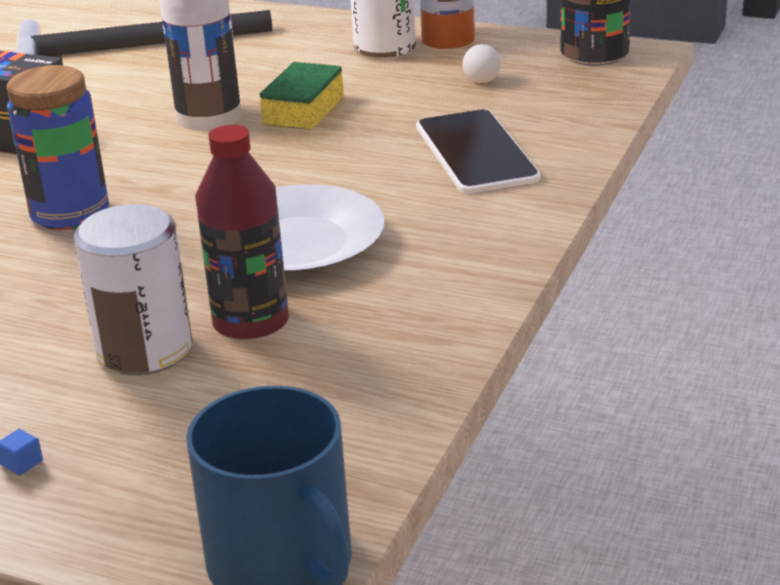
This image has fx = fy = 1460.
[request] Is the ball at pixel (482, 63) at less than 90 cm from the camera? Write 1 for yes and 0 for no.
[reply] 0
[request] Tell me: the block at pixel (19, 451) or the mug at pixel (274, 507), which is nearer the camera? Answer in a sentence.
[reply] Of the block at pixel (19, 451) and the mug at pixel (274, 507), nearest the camera position is the mug.
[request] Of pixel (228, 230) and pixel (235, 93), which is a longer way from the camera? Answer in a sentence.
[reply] Of pixel (228, 230) and pixel (235, 93), the more remote from the camera is pixel (235, 93).
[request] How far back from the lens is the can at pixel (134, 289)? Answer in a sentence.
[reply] Measured from the camera, the can at pixel (134, 289) is 105.4 cm away.
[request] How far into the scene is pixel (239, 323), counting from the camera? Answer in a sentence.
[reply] From the viewpoint of this photo, pixel (239, 323) is 112.5 cm away.
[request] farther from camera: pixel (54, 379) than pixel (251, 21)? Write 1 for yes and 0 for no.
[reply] 0
